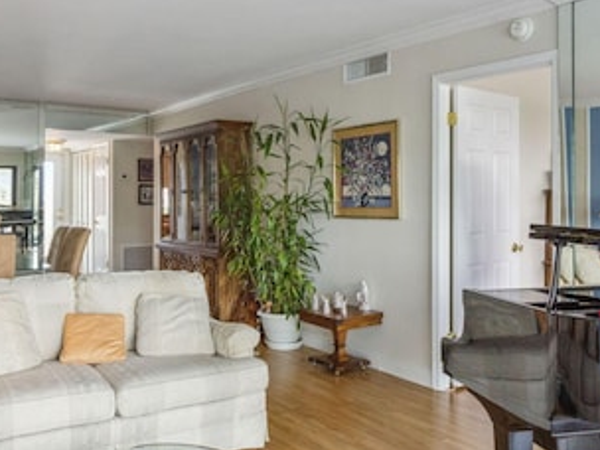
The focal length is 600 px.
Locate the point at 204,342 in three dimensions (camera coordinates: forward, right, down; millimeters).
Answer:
(3347, -537, 644)

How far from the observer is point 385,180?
465cm

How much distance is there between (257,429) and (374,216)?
6.92ft

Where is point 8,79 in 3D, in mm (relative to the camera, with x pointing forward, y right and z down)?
(5828, -2947, -1471)

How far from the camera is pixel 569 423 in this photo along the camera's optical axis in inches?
81.6

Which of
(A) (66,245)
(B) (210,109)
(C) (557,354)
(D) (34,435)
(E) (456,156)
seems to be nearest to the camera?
(C) (557,354)

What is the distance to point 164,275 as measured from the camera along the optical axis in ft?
11.8

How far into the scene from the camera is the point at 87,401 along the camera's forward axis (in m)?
2.68

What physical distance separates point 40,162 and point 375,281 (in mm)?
4597

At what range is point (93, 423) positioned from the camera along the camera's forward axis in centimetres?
271

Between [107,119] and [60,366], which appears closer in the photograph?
[60,366]

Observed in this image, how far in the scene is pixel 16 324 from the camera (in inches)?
116

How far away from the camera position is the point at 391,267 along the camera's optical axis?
4675 mm

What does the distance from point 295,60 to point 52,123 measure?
149 inches

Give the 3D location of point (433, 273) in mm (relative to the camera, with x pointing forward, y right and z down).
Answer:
(4311, 933, 331)

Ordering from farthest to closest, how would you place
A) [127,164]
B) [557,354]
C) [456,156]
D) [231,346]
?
1. [127,164]
2. [456,156]
3. [231,346]
4. [557,354]

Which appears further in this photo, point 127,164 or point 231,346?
point 127,164

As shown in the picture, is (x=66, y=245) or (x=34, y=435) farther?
(x=66, y=245)

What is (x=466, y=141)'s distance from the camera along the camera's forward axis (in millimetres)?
4332

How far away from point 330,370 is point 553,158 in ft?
7.37

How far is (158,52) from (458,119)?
246cm

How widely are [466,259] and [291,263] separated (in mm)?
1496

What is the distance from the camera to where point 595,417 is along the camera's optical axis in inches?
77.0
